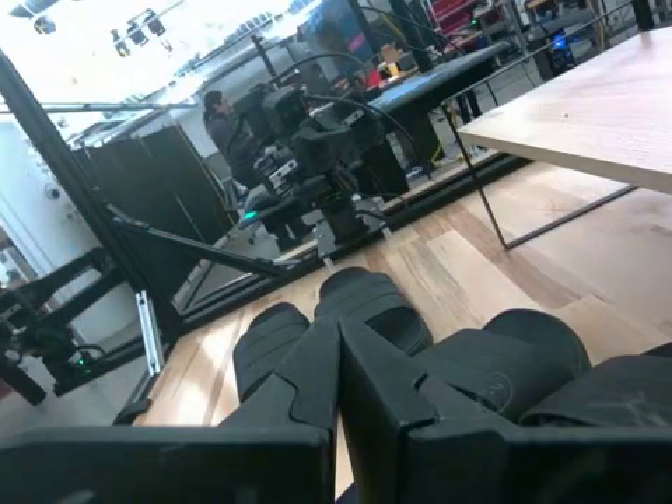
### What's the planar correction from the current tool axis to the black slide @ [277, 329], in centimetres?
2.8 cm to the left, then 20.2 cm down

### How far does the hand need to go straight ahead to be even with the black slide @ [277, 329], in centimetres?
roughly 35.4 cm

